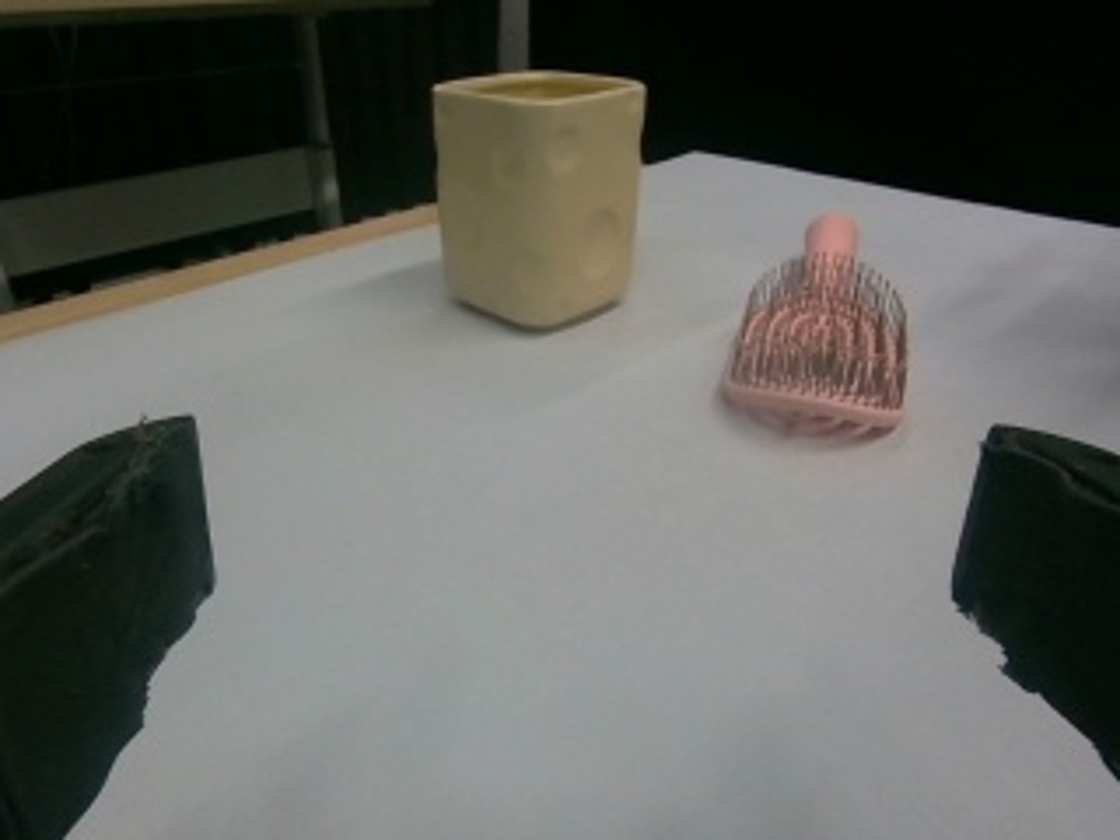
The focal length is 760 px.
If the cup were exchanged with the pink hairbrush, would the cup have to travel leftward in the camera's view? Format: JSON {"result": "no"}
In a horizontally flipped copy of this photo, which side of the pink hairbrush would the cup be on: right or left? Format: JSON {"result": "right"}
